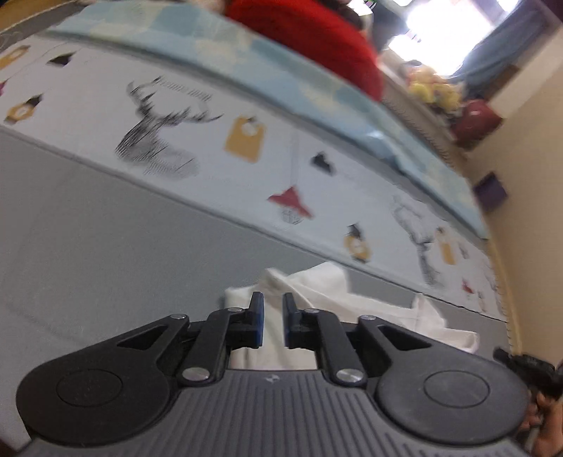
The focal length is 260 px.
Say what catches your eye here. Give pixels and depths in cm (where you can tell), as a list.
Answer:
- wooden bed rail (503, 282)
- grey bed cover (105, 228): 24.7 cm
- small white garment (352, 302)

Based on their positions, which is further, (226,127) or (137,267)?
(226,127)

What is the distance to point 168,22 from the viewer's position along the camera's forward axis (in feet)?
1.62

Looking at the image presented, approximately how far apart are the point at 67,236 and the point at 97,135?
16.7cm

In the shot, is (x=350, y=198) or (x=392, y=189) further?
(x=392, y=189)

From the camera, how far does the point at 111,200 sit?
266 millimetres

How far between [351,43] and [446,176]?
729 mm

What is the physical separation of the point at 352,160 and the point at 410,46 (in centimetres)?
172.4

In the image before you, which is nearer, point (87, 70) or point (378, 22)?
point (87, 70)

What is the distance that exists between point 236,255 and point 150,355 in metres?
0.26

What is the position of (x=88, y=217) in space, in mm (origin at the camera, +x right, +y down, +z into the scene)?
(-211, -19, 240)

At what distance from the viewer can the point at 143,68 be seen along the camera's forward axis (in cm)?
41.6

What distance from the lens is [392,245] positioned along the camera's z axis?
51.3 centimetres

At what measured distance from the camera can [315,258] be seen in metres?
0.38

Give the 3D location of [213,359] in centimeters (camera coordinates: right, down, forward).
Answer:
(-1.7, 3.5, 6.6)

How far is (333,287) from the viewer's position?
324 mm

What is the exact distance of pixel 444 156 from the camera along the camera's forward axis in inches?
53.02

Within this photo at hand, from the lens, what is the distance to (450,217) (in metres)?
0.83
